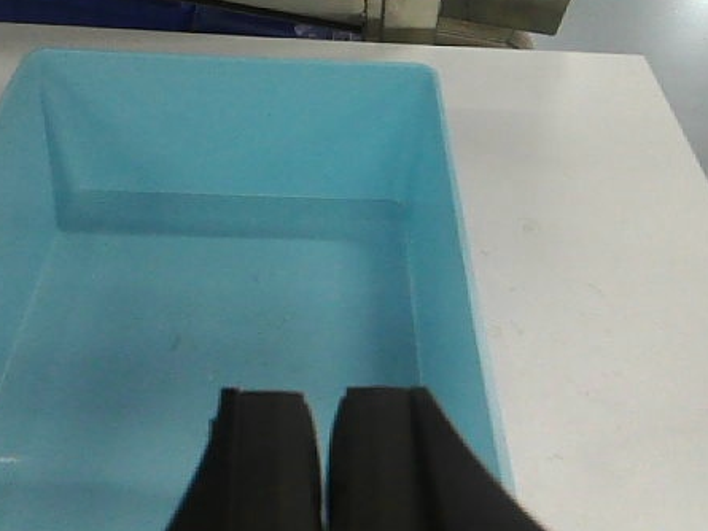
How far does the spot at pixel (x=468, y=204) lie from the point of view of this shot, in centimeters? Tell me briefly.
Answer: Somewhere near 52.8 centimeters.
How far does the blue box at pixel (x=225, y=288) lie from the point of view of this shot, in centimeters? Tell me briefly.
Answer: Somewhere near 45.7 centimeters.
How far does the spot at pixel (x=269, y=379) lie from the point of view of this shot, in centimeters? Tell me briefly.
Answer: Somewhere near 41.6 centimeters.
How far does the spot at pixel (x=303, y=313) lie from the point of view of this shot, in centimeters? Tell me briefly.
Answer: Somewhere near 44.8 centimeters.
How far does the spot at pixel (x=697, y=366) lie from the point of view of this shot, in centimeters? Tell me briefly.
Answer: Somewhere near 44.4 centimeters.
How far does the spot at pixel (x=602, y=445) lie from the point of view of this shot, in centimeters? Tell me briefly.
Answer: Somewhere near 40.8 centimeters.
